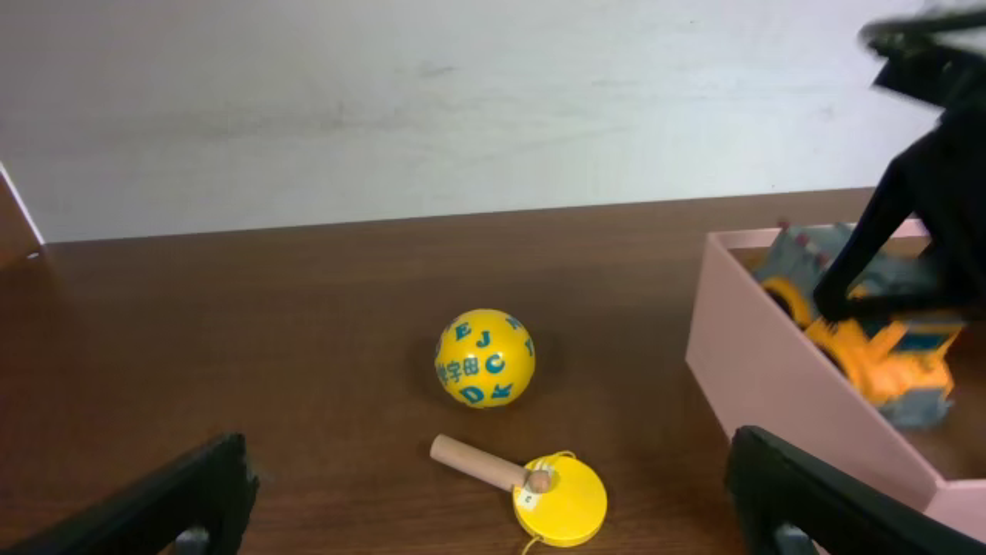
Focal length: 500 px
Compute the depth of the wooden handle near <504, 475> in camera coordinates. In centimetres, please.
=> 27.5 centimetres
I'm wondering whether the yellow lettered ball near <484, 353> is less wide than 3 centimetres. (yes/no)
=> No
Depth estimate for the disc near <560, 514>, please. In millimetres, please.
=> 256 millimetres
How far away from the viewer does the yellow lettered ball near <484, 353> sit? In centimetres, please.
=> 32.0 centimetres
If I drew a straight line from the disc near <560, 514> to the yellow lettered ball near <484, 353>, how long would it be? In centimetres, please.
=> 10.5 centimetres
